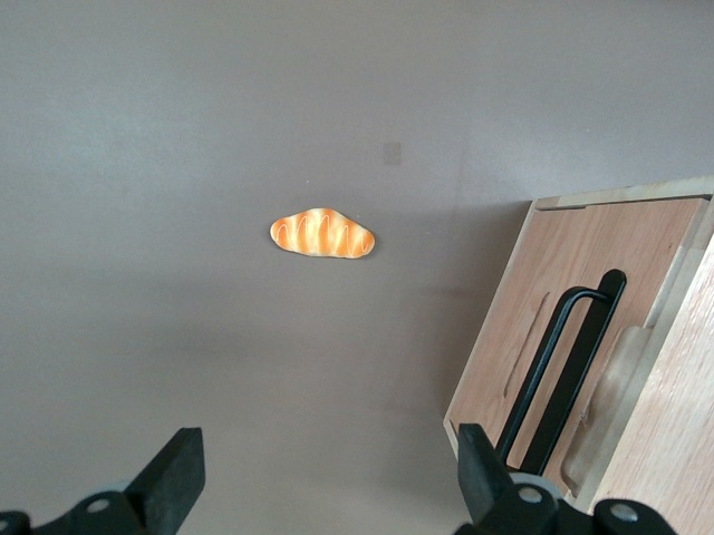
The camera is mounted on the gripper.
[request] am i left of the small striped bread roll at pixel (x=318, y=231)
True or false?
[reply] false
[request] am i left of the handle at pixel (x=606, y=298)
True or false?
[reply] true
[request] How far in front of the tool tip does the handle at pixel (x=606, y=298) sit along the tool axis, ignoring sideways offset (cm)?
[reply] approx. 17.0cm
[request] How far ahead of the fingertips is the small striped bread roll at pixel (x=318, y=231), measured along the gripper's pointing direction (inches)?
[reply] approx. 15.8in
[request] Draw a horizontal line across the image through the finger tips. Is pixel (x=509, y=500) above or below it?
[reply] below
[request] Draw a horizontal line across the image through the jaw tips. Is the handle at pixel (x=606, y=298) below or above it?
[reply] above
